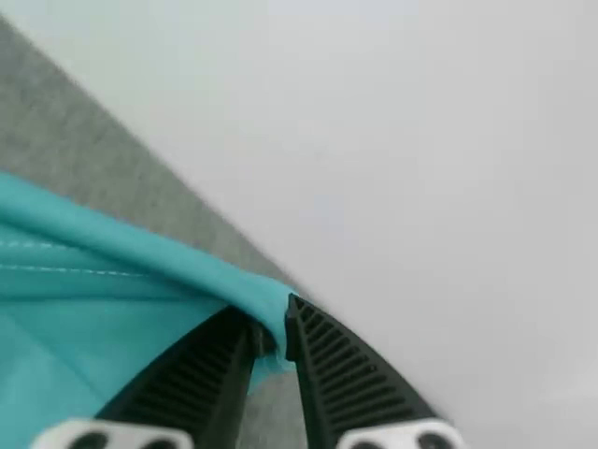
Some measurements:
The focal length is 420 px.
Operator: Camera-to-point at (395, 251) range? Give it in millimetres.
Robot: 426
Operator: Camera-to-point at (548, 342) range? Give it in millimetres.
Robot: 436
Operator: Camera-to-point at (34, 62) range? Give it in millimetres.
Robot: 358
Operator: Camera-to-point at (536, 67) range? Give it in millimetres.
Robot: 284
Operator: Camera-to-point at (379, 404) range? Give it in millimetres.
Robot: 84
